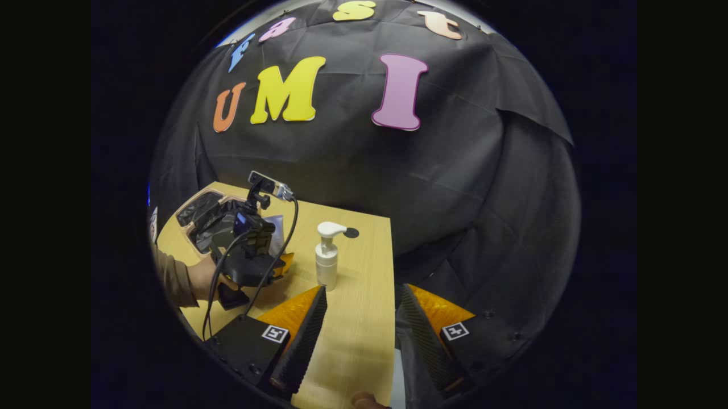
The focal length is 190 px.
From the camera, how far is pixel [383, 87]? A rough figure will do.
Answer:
49 centimeters
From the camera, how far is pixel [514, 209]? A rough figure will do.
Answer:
53 centimeters
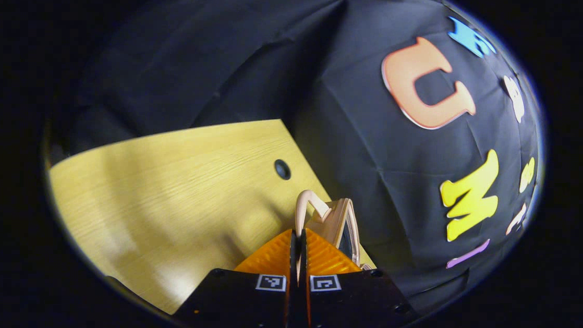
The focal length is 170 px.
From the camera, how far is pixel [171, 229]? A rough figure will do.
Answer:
13 centimeters
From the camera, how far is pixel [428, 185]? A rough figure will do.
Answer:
36 centimeters
